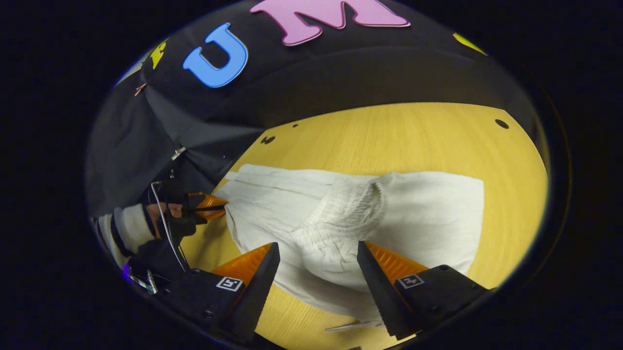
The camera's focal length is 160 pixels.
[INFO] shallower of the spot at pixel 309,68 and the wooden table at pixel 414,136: The wooden table at pixel 414,136
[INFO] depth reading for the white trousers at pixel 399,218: 18.0 cm
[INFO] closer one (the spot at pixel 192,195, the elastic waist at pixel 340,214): The elastic waist at pixel 340,214
